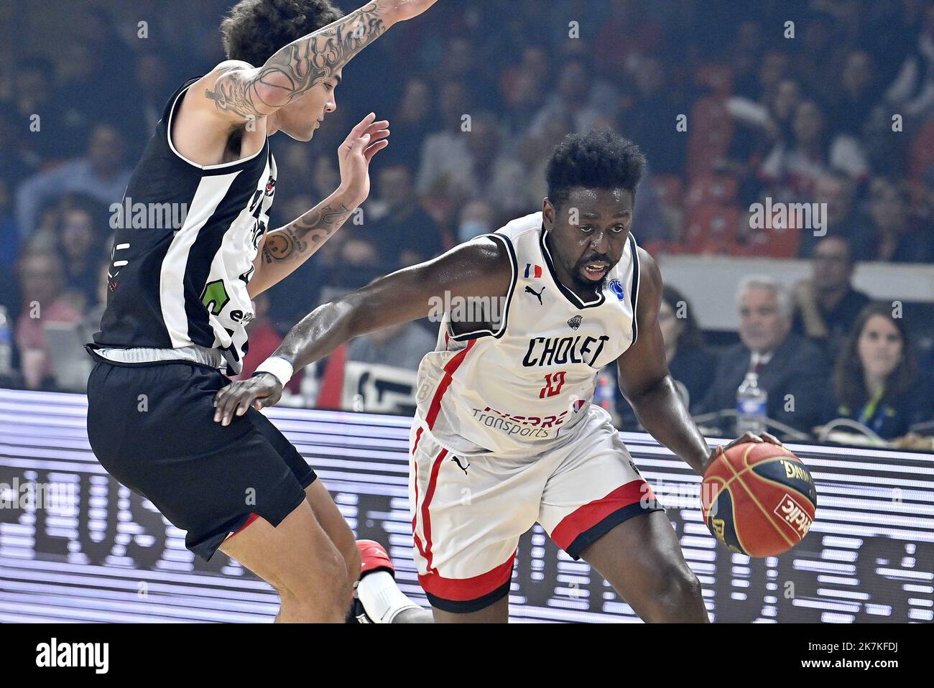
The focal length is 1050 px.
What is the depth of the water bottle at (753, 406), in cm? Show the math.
Endpoints: (752, 370), (752, 433)
Actual size: about 28.5 cm
Size in the image = 433 - 370 = 63 px
Distance = focal length * actual size / size in the image = 1050 * 28.5 / 63 = 475.0 cm
